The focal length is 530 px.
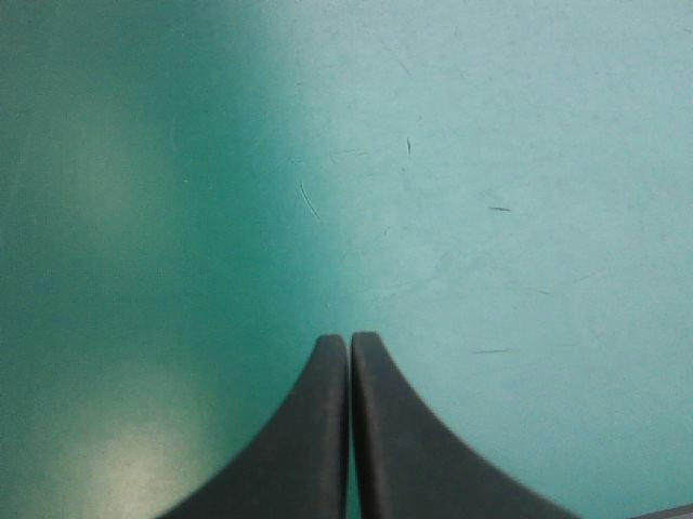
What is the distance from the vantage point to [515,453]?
7.67 inches

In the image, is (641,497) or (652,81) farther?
(652,81)

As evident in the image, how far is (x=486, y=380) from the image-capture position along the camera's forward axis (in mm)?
203

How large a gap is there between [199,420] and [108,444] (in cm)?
3.4

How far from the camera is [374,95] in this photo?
0.805ft

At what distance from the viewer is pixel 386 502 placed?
0.06 metres

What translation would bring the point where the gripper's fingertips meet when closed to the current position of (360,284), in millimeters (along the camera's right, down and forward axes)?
(6, -10, 97)

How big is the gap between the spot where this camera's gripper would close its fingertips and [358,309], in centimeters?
9.3

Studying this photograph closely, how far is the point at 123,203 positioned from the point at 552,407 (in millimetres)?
190

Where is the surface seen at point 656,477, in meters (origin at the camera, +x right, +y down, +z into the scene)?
(0.111, 0.087, 0.191)

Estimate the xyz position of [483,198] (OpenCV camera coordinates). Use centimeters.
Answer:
(6.0, -1.5, 22.8)

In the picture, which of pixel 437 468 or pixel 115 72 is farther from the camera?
pixel 115 72

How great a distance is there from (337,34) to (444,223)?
0.11 meters

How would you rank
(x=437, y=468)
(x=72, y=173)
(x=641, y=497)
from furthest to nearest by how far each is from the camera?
1. (x=72, y=173)
2. (x=641, y=497)
3. (x=437, y=468)

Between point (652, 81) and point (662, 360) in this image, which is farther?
point (652, 81)

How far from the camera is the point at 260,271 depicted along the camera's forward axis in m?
0.22

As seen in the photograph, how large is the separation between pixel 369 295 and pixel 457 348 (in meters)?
0.04

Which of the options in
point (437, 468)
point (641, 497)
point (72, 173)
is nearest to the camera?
point (437, 468)

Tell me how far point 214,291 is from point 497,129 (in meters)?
0.14

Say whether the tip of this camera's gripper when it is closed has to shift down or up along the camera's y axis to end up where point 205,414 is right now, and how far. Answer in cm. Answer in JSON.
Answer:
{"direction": "down", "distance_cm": 3.7}

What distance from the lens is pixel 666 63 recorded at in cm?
24.7

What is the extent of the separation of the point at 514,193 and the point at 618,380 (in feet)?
0.27

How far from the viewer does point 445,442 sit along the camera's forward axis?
7.5 cm

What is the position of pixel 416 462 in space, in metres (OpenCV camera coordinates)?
(0.010, 0.030, 0.070)

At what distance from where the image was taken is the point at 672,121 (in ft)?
0.78

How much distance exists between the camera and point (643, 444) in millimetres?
195

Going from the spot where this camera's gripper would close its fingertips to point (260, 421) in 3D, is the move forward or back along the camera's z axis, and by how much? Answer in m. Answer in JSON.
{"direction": "forward", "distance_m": 0.081}
